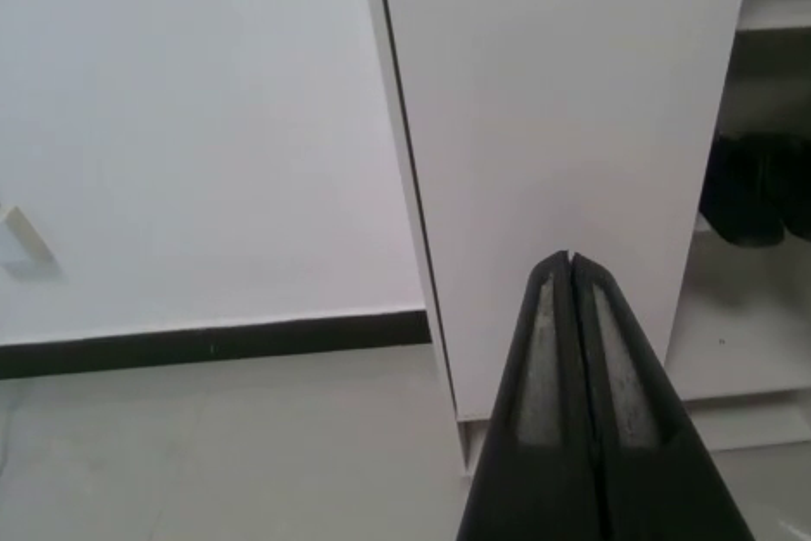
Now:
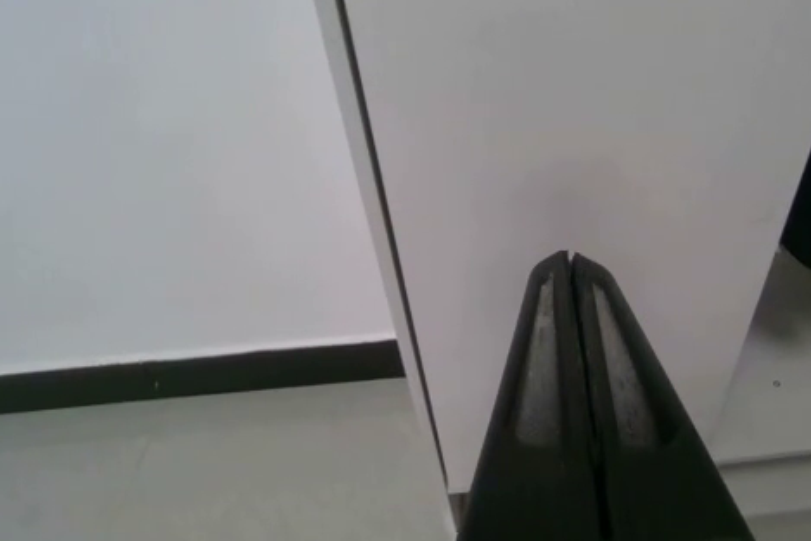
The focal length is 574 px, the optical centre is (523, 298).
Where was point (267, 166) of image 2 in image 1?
[316, 166]
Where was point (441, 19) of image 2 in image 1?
[467, 76]
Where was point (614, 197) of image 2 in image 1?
[580, 188]
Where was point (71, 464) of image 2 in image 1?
[147, 411]
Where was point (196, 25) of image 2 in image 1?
[269, 58]
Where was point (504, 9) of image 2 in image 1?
[506, 69]
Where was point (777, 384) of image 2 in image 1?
[722, 341]
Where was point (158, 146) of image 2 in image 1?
[232, 150]
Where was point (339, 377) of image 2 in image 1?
[366, 343]
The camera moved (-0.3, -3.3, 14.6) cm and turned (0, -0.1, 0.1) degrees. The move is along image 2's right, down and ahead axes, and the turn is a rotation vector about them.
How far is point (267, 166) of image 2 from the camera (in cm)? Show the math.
Match in image 1: (316, 166)
Lens distortion: small
Corrected for the turn = (316, 166) rotated by (0, 0.1, -0.1) degrees = (317, 166)
Disparity in x = 317 - 267 = 50 px
Pixels from centre = 317 - 523 = -206 px
Depth = (focal length · move right - pixels from centre · move ahead) / disparity = (574 · (-0.3) - (-206) · 14.6) / 50 = (-172.2 - (-3007.6)) / 50 = 2835.4 / 50 = 56.7 cm
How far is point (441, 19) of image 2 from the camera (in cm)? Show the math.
Match in image 1: (467, 76)
Lens distortion: small
Corrected for the turn = (467, 76) rotated by (0, 0.1, -0.1) degrees = (468, 76)
Disparity in y = 76 - 19 = 57 px
Pixels from centre = 76 - 298 = -222 px
Depth = (focal length · move down - pixels from centre · move ahead) / disparity = (574 · (-3.3) - (-222) · 14.6) / 57 = (-1894.2 - (-3241.2)) / 57 = 1347 / 57 = 23.6 cm
